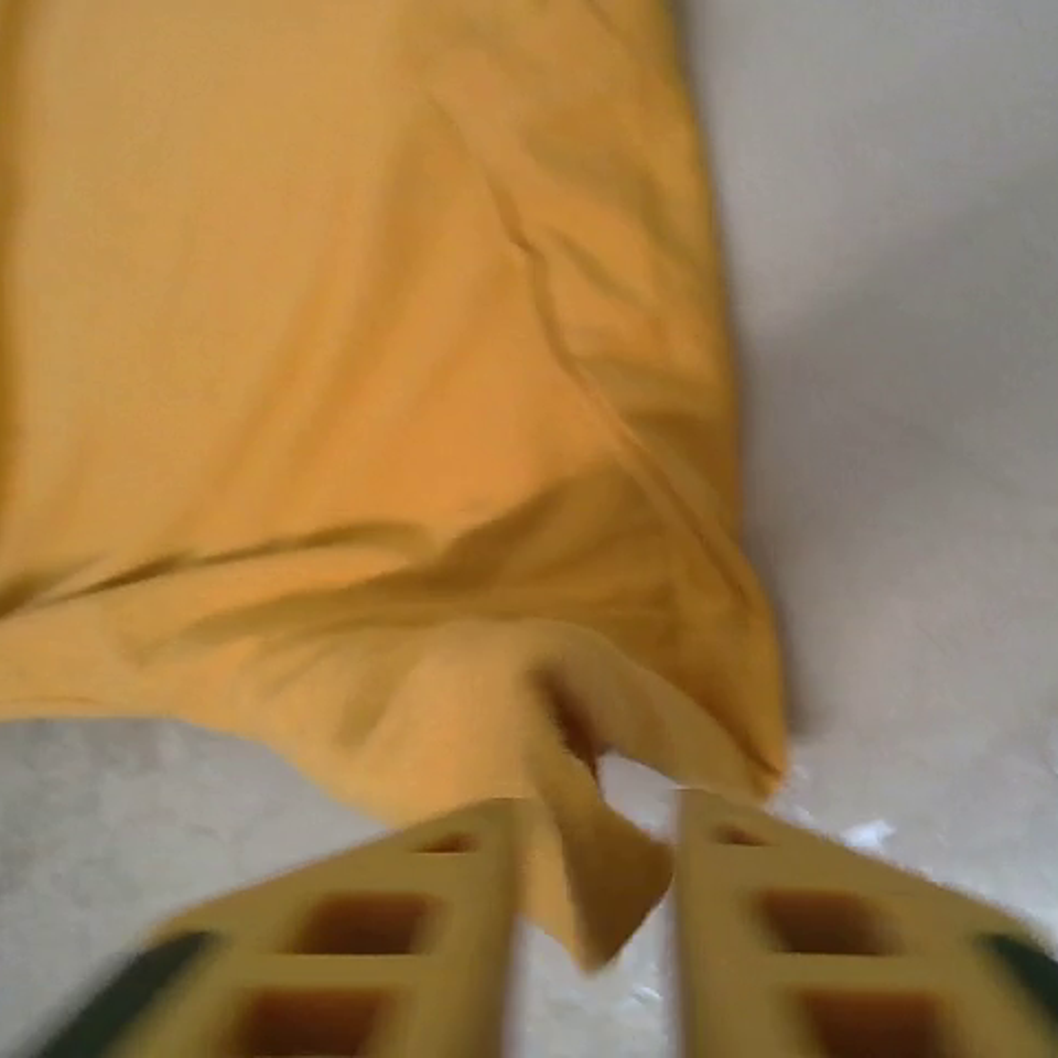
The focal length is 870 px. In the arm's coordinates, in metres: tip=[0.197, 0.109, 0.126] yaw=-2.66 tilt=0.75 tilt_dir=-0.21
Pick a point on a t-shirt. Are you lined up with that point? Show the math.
T-shirt: at (289, 331)
Going straight down, the gripper lands at: (910, 673)
Offset right in the image ~ -0.197 m
Offset up in the image ~ 0.094 m
Image right, in the arm's axes = (cos(yaw), sin(yaw)) = (cos(-2.66), sin(-2.66)) = (-0.886, -0.463)
Image up, in the arm's axes = (-sin(yaw), cos(yaw)) = (0.463, -0.886)
Move = offset right * image right + offset up * image up = -0.197 * (-0.886, -0.463) + 0.094 * (0.463, -0.886) = (0.218, 0.008) m
Target = tip + move = (0.197, 0.109) + (0.218, 0.008) = (0.415, 0.117) m
Length of the move = sqrt(0.218**2 + 0.008**2) = 0.218 m
Lined up (within 0.02 m)? 0.218 >= 0.02, so no
